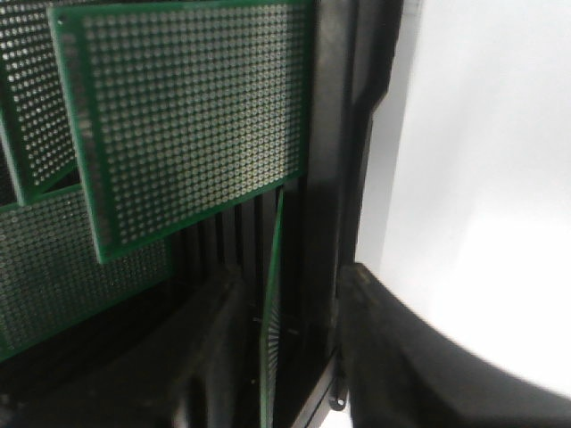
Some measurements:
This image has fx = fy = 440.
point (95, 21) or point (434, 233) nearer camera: Point (95, 21).
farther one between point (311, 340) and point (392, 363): Point (311, 340).
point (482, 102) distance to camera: 15.5 cm.
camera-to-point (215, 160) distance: 12.7 cm.
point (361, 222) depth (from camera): 18.8 cm.
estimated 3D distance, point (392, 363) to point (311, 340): 12.3 cm.
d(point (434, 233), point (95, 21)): 14.1 cm.
